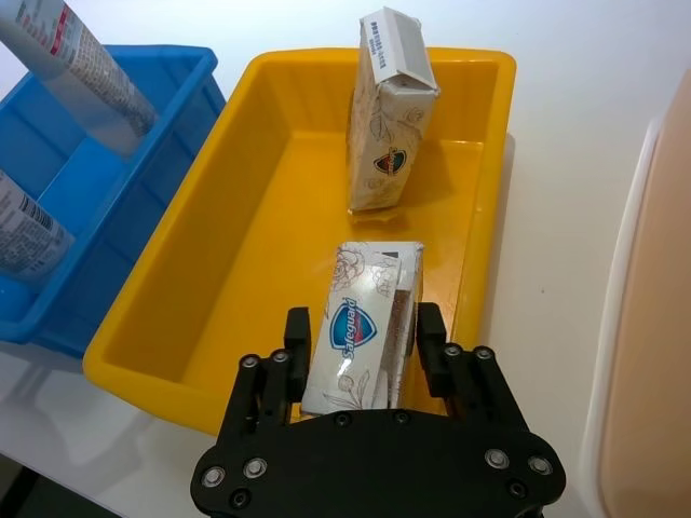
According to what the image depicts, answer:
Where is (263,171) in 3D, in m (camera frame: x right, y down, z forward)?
(-0.065, -0.069, 0.332)

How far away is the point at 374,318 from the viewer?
0.516 ft

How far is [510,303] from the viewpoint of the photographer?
0.833 ft

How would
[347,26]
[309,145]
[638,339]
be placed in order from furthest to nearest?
[347,26]
[309,145]
[638,339]

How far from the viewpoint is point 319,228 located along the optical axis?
12.10 inches

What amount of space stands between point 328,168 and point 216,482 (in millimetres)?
263

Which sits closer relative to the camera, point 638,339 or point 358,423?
point 358,423

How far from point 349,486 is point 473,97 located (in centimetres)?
25.2

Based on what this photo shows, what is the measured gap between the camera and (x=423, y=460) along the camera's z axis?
0.351ft

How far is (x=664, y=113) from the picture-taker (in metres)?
0.30

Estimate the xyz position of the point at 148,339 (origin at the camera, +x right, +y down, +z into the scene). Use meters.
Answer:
(-0.114, 0.046, 0.242)

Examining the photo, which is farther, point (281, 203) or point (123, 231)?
point (281, 203)

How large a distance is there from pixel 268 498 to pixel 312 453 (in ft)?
0.05

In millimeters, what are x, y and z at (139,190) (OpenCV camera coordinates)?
(-136, -45, 278)

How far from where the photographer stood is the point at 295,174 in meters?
0.34

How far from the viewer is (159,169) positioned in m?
0.29

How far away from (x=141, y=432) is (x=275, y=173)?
8.17 inches

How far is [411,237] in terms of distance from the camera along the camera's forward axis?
285 millimetres

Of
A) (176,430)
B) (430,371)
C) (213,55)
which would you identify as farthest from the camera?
(213,55)

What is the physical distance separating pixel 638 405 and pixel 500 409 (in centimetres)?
11.5

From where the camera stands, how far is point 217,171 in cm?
28.4

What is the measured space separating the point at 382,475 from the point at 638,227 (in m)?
0.24

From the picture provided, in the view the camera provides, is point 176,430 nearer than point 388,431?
No
